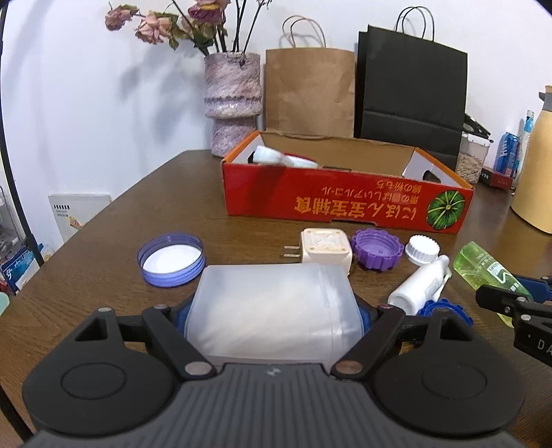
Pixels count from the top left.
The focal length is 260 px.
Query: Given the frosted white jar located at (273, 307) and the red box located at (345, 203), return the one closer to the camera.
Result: The frosted white jar
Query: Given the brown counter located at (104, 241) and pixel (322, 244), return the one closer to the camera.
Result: Pixel (322, 244)
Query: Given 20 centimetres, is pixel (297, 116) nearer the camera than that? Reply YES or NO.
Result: NO
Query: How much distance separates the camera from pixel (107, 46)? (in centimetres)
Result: 50.6 centimetres
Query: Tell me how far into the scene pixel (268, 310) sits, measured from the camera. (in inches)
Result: 4.2 inches
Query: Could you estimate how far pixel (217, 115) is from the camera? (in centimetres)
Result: 49.8 centimetres
